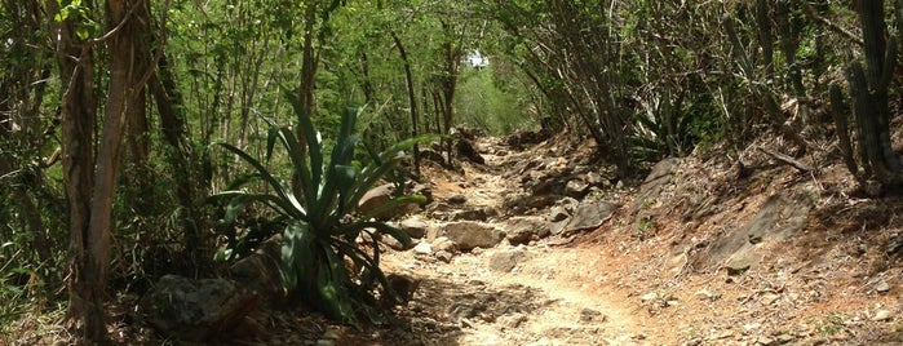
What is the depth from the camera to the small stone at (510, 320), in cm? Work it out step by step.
Edges: (498, 324), (528, 317)
Physical size across the view ≈ 22.2 cm
Size in pixels = √((528 - 498)² + (324 - 317)²) = 31 px
Focal length ≈ 800 px
Distance = focal length · physical size / size in pixels = 800 · 22.2 / 31 = 572.9 cm
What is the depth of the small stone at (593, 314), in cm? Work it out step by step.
Edges: (580, 316), (606, 316)
Physical size across the view ≈ 19.2 cm
Size in pixels = 606 - 580 = 26 px
Distance = focal length · physical size / size in pixels = 800 · 19.2 / 26 = 590.8 cm
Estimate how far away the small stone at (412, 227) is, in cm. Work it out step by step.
Edges: (397, 226), (428, 226)
Physical size across the view ≈ 35.7 cm
Size in pixels = 428 - 397 = 31 px
Distance = focal length · physical size / size in pixels = 800 · 35.7 / 31 = 921.3 cm
